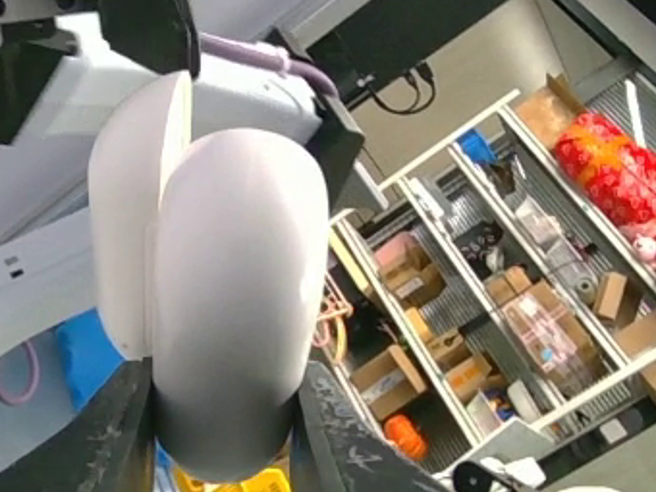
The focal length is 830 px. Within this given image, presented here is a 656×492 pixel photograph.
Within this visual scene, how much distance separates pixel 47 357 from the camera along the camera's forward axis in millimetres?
925

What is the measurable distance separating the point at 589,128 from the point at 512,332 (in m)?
1.162

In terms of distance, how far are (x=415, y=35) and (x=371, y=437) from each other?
0.981 meters

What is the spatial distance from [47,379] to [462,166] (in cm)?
378.3

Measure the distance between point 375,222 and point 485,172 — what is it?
64.5 cm

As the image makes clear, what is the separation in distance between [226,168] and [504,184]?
4.480m

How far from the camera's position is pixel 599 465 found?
13.320 ft

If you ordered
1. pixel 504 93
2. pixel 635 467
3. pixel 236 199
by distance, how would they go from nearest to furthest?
pixel 236 199, pixel 635 467, pixel 504 93

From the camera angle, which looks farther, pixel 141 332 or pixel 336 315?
pixel 336 315

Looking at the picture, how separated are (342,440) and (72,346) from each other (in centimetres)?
90.7

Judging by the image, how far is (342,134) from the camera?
48.1 cm

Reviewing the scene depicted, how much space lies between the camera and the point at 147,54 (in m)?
0.188

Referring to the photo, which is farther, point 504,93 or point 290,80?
point 504,93

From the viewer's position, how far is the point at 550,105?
15.077 feet

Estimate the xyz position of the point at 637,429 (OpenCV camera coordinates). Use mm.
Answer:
(1434, 863, 4040)

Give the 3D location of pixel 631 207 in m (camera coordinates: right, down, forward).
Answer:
(1.416, -0.178, 4.109)

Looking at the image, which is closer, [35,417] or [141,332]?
[141,332]

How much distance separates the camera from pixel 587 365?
12.608 ft

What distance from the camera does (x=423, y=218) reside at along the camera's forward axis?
4.482 metres

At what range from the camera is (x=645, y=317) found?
392.0cm

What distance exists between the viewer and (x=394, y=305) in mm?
4232

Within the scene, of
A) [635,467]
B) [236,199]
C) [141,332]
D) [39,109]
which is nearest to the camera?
[236,199]

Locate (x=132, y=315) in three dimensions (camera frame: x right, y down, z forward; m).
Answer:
(-0.031, 0.011, 0.130)
